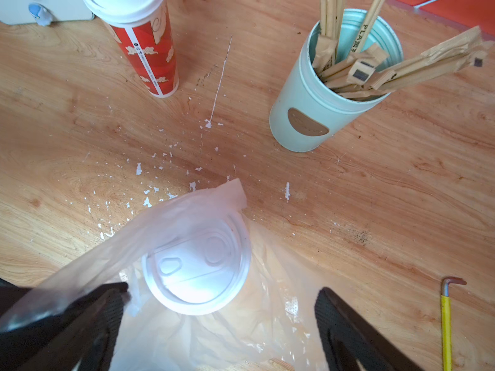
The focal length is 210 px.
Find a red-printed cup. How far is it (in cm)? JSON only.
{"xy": [138, 24], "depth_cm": 22.3}
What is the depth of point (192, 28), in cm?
40.2
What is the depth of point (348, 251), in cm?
33.9
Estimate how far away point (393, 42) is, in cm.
23.0
